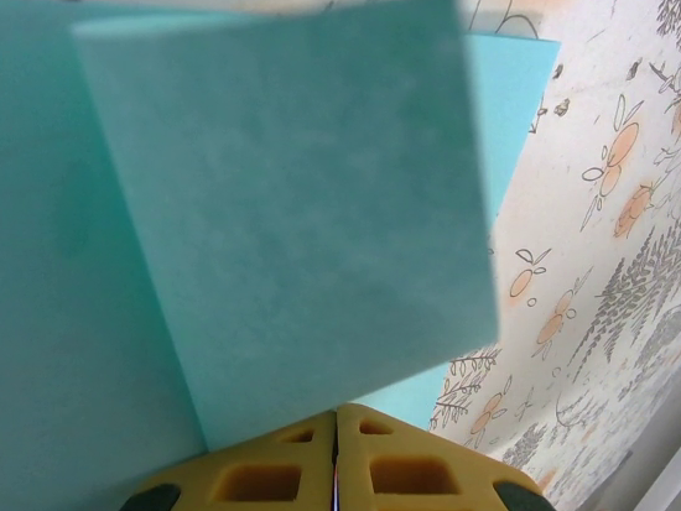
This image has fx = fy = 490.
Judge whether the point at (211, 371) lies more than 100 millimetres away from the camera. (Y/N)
N

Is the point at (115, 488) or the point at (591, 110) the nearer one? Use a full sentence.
Between the point at (115, 488) and the point at (591, 110), the lens is nearest to the point at (115, 488).

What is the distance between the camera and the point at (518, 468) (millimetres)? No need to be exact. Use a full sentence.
The distance from the camera to the point at (518, 468) is 232 millimetres.

